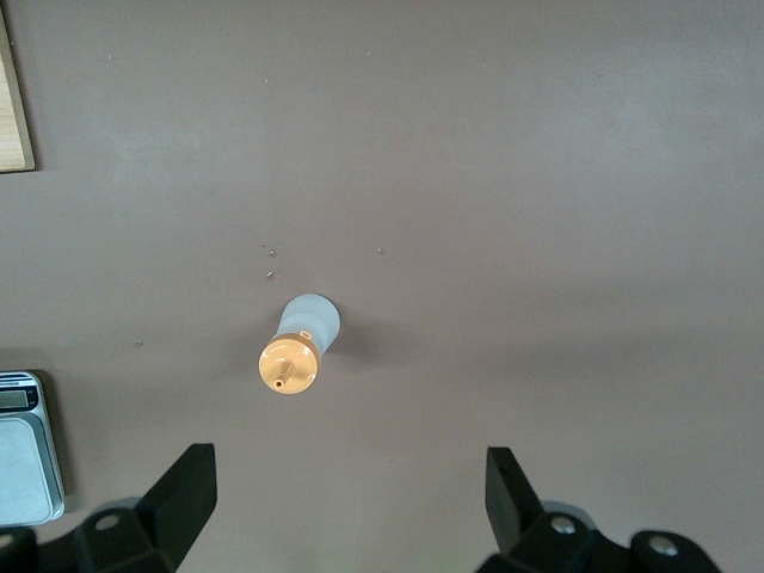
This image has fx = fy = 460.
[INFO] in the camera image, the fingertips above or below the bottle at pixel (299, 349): below
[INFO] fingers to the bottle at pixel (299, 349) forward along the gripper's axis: 231 mm
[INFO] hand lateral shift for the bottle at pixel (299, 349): 60 mm left
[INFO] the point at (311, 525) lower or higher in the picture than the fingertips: lower
